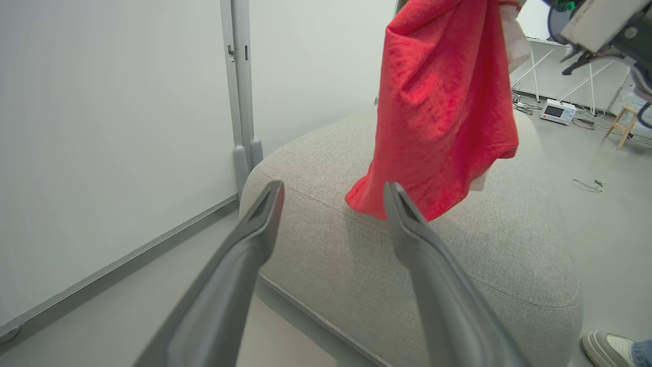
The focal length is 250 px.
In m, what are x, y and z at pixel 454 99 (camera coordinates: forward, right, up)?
(0.184, 0.095, 0.056)

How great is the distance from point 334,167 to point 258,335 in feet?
1.280

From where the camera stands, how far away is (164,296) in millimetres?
555

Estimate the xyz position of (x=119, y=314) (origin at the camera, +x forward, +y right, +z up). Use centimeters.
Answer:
(50.8, -44.8, -30.2)

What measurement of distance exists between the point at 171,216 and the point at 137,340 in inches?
10.78

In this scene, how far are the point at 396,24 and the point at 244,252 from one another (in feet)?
0.555

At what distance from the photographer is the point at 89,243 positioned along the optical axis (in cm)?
48.3

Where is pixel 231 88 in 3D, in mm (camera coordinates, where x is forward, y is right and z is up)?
(653, -255, 229)

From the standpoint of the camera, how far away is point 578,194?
48.82 inches

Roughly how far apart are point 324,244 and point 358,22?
1.035 meters

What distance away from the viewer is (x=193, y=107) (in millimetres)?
580

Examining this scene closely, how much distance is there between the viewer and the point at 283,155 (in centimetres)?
48.5

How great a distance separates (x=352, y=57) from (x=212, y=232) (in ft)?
3.029

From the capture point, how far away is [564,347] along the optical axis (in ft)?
0.873

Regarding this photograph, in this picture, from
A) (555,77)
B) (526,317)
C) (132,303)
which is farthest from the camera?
(555,77)

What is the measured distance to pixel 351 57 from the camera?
1.110 meters

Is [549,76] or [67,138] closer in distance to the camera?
[67,138]

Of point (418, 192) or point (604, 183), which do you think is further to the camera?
point (604, 183)

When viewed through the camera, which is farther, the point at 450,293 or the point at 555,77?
the point at 555,77

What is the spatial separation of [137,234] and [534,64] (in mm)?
4040

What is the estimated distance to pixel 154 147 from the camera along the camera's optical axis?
1.750 ft

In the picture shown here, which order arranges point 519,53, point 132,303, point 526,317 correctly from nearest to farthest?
point 519,53 → point 526,317 → point 132,303

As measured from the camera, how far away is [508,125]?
0.631ft
